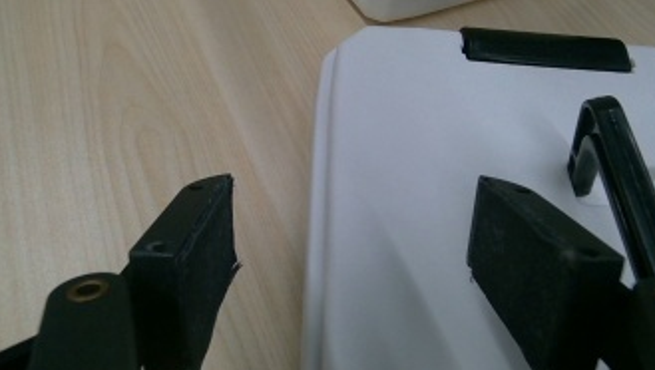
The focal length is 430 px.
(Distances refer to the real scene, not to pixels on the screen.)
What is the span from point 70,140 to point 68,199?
27 millimetres

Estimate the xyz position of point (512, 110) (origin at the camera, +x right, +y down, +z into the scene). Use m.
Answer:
(0.068, -0.028, 0.161)

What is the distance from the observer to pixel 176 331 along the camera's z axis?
0.233 ft

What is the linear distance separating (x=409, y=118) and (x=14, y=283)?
146 mm

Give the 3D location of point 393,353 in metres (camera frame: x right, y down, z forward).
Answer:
(0.018, 0.045, 0.119)

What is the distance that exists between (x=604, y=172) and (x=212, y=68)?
15.4cm

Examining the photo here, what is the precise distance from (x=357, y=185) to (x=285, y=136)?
0.050 metres

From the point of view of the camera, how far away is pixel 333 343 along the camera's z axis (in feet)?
0.389

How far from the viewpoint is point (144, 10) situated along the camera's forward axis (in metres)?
0.201

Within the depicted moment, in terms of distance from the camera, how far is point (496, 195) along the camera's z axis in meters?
0.090

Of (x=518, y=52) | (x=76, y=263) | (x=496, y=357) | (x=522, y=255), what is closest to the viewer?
(x=522, y=255)

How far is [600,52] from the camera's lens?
0.579 ft

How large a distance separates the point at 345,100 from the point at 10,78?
143 mm

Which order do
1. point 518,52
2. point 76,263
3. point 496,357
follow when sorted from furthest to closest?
point 518,52
point 76,263
point 496,357

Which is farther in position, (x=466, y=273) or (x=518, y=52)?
(x=518, y=52)

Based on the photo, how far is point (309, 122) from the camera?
18.2cm

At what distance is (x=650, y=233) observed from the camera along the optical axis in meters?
0.083

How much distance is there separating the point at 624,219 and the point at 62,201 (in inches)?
6.68

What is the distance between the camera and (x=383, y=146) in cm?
14.9

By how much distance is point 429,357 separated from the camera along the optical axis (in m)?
0.119

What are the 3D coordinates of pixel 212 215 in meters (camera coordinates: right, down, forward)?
(-0.023, 0.006, 0.085)

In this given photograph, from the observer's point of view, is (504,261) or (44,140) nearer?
(504,261)
